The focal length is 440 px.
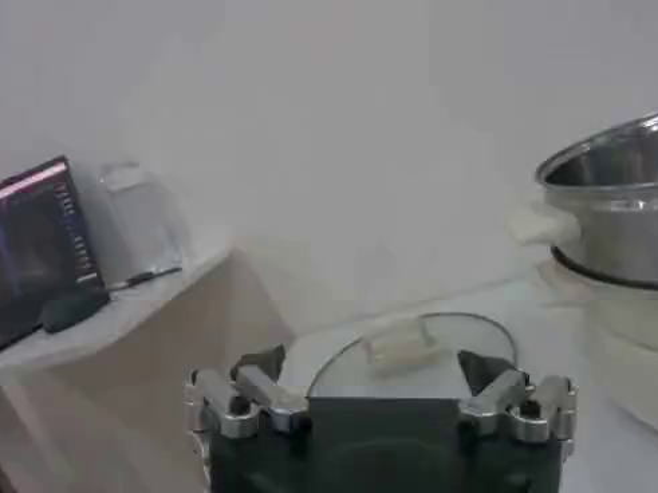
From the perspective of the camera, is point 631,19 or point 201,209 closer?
point 631,19

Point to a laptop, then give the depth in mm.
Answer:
(19, 241), 893 mm

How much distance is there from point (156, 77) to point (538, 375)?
74.6 centimetres

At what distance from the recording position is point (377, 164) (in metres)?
0.723

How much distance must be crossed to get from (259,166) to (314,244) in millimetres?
166

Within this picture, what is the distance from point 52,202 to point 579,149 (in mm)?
879

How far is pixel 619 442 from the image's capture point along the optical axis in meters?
0.364

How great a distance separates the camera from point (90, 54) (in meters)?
0.790

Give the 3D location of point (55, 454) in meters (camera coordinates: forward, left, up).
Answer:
(1.155, 0.695, -0.531)

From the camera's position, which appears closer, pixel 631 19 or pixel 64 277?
pixel 631 19

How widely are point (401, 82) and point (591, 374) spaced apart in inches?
18.78

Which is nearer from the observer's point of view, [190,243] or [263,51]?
[263,51]

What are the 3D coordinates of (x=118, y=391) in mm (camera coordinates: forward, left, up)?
(1026, 477, -331)

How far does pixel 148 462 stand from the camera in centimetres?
109.7

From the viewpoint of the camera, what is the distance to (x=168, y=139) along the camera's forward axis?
2.629 ft

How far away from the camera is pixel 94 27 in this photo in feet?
2.539

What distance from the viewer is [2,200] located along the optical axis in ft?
2.921

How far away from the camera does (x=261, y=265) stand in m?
0.836
